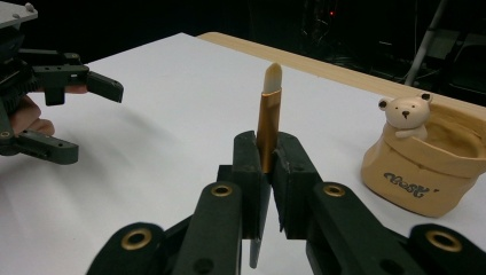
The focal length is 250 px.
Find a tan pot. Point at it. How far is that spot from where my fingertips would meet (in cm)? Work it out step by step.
Where the fingertips would meet: pixel (262, 156), depth: about 11.2 cm
Tan pot: pixel (423, 172), depth: about 19.2 cm
Ahead = object depth - fingertip depth = 19.2 - 11.2 = 8.0 cm
Right of the fingertips: about 13.3 cm
Down from the fingertips: about 1.9 cm
Distance = sqrt(ahead^2 + right^2 + down^2) = sqrt(8.0^2 + 13.3^2 + 1.9^2) = 15.6 cm
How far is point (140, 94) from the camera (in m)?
0.41
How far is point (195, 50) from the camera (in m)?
0.55
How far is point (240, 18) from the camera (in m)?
1.58
